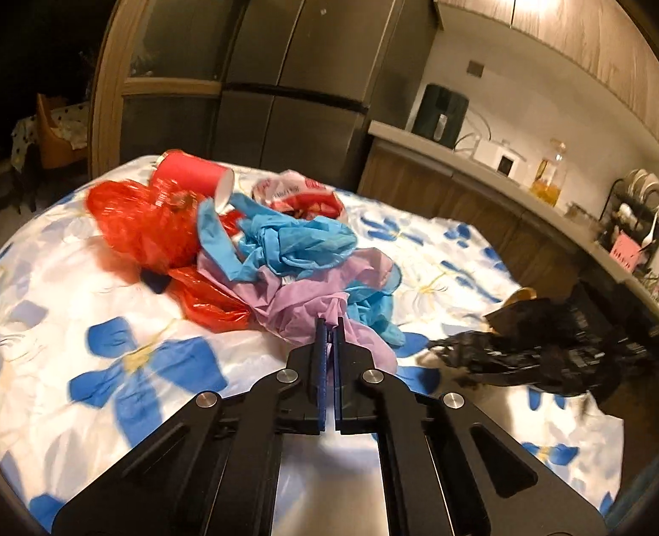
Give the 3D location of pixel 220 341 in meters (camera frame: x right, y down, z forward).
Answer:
(-0.064, 0.043, 0.137)

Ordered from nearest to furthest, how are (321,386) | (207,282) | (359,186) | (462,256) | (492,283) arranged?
(321,386) < (207,282) < (492,283) < (462,256) < (359,186)

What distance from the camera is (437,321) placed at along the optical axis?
21.9cm

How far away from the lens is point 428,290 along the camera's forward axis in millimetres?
255

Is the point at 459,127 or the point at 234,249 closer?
the point at 234,249

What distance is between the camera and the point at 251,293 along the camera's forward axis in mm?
150

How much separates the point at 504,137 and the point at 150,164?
1493mm

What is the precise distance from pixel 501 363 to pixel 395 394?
10.8cm

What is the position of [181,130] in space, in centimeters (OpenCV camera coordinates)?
(-69.8, -64.4, 94.6)

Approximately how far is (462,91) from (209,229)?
1.488 m

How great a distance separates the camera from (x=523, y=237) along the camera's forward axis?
73.3 centimetres

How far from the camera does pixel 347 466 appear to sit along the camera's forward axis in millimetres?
103

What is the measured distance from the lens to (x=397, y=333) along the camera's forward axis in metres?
0.188

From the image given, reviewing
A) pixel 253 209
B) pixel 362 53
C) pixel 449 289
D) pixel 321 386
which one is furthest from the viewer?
pixel 362 53

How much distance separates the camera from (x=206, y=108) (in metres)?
0.989

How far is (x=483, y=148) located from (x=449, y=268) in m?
0.926

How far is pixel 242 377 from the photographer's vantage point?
12.8 cm

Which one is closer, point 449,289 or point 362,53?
point 449,289

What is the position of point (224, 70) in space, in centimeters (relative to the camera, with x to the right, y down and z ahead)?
(-50.3, -93.8, 88.9)

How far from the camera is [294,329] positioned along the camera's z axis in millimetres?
128

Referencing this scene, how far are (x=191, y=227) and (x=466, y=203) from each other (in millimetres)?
891

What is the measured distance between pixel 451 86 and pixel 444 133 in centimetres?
41.2
